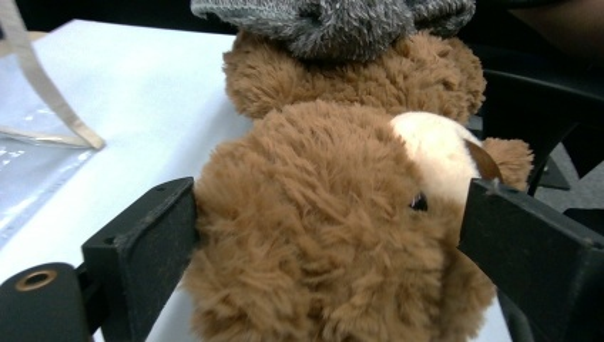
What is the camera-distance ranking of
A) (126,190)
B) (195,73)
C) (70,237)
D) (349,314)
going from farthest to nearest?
(195,73), (126,190), (70,237), (349,314)

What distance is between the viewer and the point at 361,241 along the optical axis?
0.091 meters

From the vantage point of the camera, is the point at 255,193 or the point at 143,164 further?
the point at 143,164

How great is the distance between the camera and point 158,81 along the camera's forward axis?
33.2 cm

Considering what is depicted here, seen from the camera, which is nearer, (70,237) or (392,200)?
(392,200)

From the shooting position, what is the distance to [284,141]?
0.345 ft

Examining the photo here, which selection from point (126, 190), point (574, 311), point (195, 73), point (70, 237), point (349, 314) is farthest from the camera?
point (195, 73)

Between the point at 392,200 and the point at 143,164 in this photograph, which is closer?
the point at 392,200

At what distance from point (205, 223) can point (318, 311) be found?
0.043 m

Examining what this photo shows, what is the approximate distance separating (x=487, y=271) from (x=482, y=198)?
1.9cm

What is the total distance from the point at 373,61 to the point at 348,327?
144 millimetres

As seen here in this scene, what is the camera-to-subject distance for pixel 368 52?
6.81 inches

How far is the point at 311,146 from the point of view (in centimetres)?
10.3

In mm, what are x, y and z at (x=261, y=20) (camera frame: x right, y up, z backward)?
(-22, 85, -174)

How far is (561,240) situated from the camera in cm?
6.0

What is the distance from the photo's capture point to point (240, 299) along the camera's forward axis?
0.282ft

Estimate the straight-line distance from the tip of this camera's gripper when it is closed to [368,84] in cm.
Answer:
8.6

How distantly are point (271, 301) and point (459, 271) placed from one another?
60 mm

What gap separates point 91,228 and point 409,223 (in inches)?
7.90

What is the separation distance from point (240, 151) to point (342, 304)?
0.058 m

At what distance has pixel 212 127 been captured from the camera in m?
0.280

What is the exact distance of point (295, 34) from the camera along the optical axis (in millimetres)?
173

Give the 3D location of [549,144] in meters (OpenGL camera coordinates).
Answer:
(0.294, 0.030, -0.362)

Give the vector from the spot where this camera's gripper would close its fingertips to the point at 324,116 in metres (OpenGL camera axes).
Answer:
(-0.002, 0.027, -0.005)

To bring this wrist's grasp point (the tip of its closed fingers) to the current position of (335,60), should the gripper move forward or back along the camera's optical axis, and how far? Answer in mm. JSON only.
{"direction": "forward", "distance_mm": 65}

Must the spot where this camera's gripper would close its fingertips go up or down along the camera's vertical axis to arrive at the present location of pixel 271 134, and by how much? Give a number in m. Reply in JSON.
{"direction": "up", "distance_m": 0.019}

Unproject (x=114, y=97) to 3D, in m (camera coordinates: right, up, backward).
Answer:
(-0.187, 0.073, -0.307)
